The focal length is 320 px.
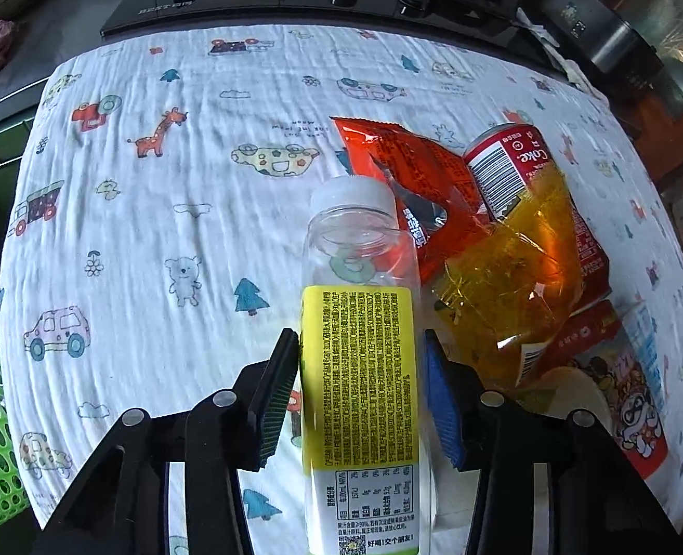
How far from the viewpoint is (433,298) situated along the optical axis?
6.59 inches

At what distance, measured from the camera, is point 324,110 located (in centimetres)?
20.0

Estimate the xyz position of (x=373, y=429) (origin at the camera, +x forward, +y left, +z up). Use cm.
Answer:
(9.1, -0.9, -4.7)

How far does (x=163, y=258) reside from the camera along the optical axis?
14.7 centimetres

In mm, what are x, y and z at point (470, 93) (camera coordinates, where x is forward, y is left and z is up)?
(250, -122, 173)

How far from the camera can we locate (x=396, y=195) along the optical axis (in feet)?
0.458

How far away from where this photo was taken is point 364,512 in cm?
8.1

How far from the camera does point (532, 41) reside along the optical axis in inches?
16.31

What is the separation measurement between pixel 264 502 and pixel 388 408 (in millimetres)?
86

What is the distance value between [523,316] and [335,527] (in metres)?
0.096

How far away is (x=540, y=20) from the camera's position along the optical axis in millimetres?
452

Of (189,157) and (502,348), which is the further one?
(189,157)

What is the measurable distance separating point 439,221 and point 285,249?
0.078 metres

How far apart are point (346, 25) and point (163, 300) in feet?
1.048

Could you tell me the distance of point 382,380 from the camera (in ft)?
0.317

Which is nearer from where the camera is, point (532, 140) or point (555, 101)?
point (532, 140)

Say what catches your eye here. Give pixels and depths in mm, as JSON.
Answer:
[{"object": "red can", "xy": [507, 170], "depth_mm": 145}, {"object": "tabletop", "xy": [159, 212], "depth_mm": 154}]

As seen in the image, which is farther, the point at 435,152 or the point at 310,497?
the point at 435,152
